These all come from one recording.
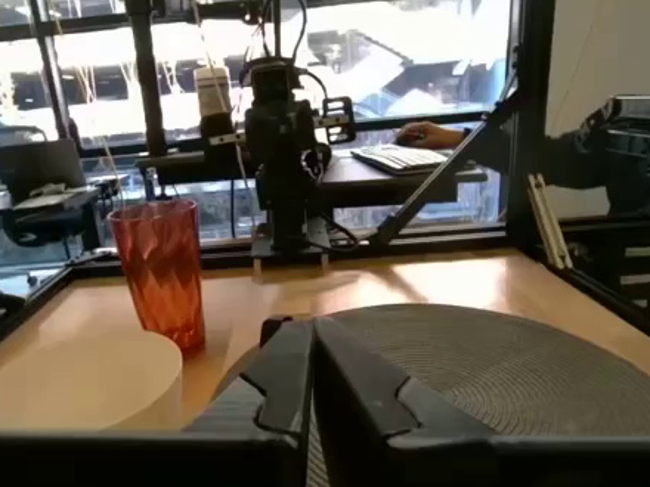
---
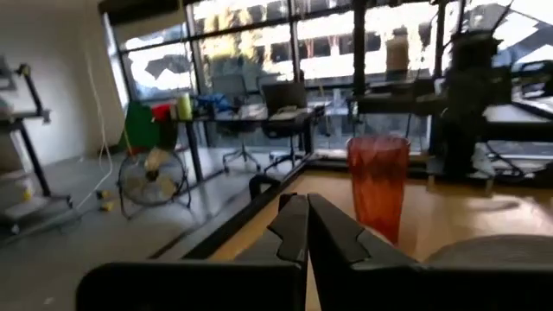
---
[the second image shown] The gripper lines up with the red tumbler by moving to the right.
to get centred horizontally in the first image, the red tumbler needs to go right.
